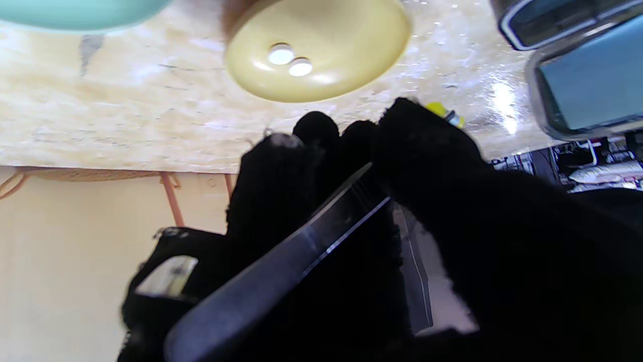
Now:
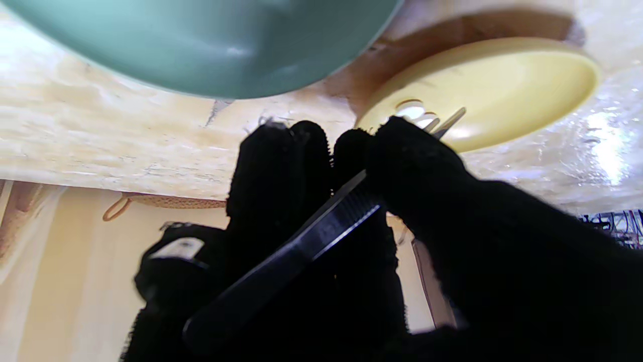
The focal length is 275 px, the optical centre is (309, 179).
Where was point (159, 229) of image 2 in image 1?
[66, 203]
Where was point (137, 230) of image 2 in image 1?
[38, 205]
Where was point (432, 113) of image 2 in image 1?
[304, 58]
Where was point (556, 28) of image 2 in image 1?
out of view
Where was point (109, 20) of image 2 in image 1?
out of view
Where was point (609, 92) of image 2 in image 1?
[449, 39]
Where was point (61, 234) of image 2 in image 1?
out of view
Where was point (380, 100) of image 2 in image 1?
[236, 38]
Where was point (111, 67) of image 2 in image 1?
out of view
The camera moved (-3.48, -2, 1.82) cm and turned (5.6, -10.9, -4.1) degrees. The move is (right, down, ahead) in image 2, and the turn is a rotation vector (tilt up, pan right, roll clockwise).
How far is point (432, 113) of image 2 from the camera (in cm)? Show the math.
Match in image 1: (304, 58)
Lens distortion: small
Corrected for the turn = (304, 58) rotated by (-5.6, 10.9, 4.1) degrees = (364, 89)
Shift in x = 364 − 432 = -68 px
Pixels from centre = 364 − 309 = 55 px
Depth = (focal length × move right − pixels from centre × move ahead) ÷ shift = (275 × (-3.48) − 55 × 1.82) ÷ (-68) = (-957 − 100.1) ÷ (-68) = -1057.1 ÷ (-68) = 15.5 cm
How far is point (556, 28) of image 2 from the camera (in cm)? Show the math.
Match in image 1: out of view, so can't triangulate
Depth by eye ≈ 10.5 cm
